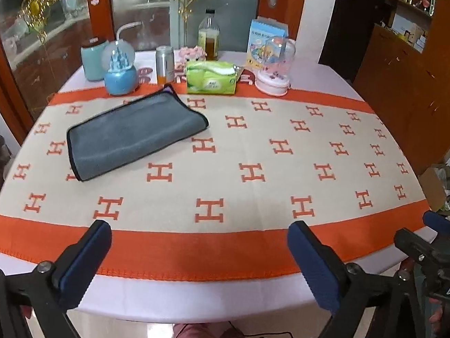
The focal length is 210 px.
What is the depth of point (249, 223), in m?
0.33
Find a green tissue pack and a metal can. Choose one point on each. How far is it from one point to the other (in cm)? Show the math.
Green tissue pack: at (207, 77), depth ≈ 52.4 cm
Metal can: at (164, 52), depth ≈ 51.7 cm
Offset across the image ≈ 13.8 cm
Depth offset = 52.4 - 51.7 = 0.7 cm
Distance = sqrt(offset across the image^2 + depth offset^2) = sqrt(13.8^2 + 0.7^2) = 13.8 cm
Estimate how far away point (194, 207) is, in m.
0.35
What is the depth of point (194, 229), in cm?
32.3
